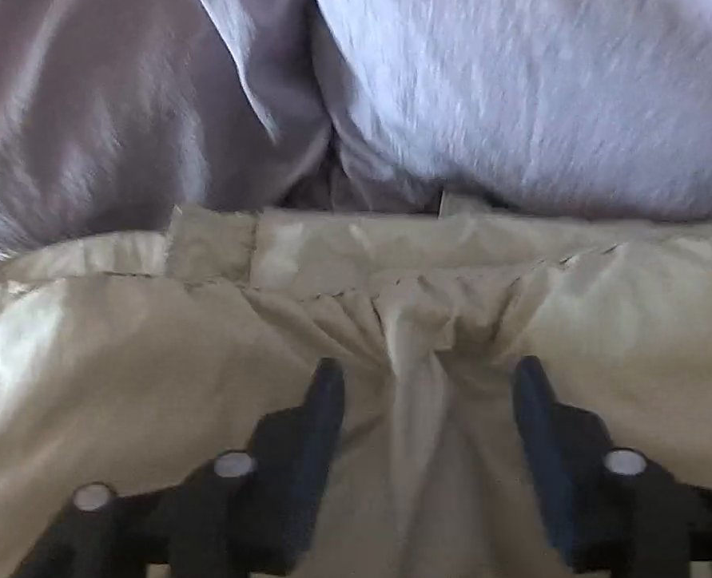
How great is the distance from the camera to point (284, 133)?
21.5cm

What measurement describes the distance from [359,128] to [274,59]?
50 millimetres

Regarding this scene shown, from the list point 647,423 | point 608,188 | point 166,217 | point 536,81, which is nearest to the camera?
point 647,423

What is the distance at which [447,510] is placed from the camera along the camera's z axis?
11.1 centimetres

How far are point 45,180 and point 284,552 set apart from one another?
226 mm

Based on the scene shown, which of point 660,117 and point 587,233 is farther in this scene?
point 587,233

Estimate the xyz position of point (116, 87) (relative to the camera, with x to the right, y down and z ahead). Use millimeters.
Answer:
(-111, -87, 188)

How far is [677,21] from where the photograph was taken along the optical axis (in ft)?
0.33

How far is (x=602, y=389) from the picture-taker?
0.390 feet

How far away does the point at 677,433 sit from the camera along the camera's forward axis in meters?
0.10

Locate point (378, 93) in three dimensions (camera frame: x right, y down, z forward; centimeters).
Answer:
(0.7, -7.4, 17.5)

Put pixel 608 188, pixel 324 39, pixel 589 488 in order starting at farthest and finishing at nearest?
pixel 324 39 → pixel 608 188 → pixel 589 488

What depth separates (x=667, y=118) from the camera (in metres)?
0.12

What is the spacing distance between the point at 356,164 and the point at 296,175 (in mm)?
30

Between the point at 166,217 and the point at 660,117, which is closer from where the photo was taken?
the point at 660,117

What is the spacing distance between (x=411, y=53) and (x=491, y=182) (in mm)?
65

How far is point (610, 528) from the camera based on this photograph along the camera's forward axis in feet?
0.21

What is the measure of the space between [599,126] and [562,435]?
0.10 m

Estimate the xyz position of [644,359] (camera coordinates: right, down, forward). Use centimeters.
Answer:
(8.0, 2.1, 11.9)

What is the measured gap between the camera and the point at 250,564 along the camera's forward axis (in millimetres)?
66

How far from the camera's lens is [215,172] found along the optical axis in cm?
22.1

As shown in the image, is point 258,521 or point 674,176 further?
point 674,176

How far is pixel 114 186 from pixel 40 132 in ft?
0.16
